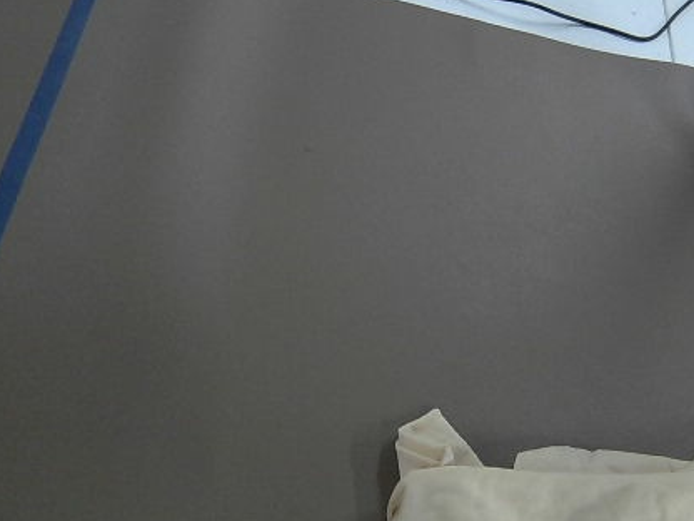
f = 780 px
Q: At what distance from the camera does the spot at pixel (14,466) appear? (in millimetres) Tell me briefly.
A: The distance from the camera to the spot at pixel (14,466) is 279mm.
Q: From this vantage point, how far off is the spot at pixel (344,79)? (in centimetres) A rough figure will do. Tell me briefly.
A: Looking through the camera, the spot at pixel (344,79) is about 40cm away.
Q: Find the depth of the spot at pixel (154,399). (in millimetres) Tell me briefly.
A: The spot at pixel (154,399) sits 300mm from the camera.
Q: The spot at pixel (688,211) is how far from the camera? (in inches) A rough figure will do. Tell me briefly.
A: The depth of the spot at pixel (688,211) is 16in.
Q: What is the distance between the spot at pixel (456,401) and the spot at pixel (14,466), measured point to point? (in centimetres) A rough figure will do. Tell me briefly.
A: The estimated distance from the spot at pixel (14,466) to the spot at pixel (456,401) is 17cm.
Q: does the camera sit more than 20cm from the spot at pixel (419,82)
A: yes
